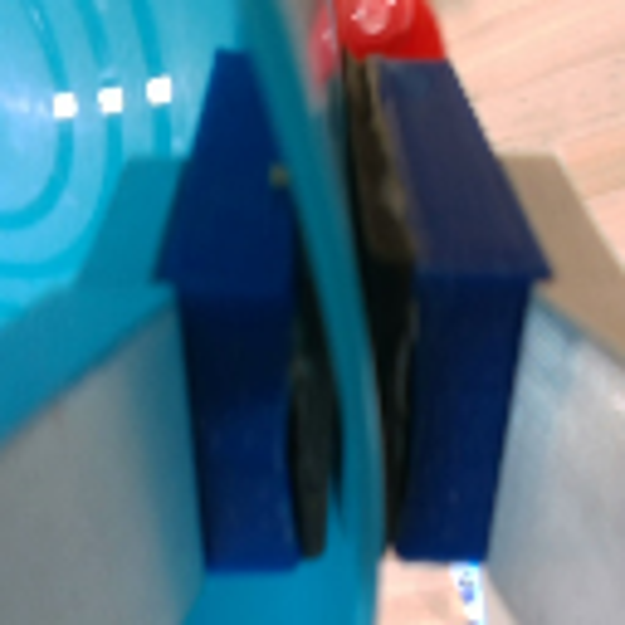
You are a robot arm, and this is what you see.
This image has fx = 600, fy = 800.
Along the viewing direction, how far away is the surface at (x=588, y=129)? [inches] 15.1 inches
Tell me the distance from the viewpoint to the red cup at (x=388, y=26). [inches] 13.9 inches
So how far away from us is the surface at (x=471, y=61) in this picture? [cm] 37.3 centimetres
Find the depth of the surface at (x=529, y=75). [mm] 374 millimetres
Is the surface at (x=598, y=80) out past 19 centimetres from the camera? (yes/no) yes
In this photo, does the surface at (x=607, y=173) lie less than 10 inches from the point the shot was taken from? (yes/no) no
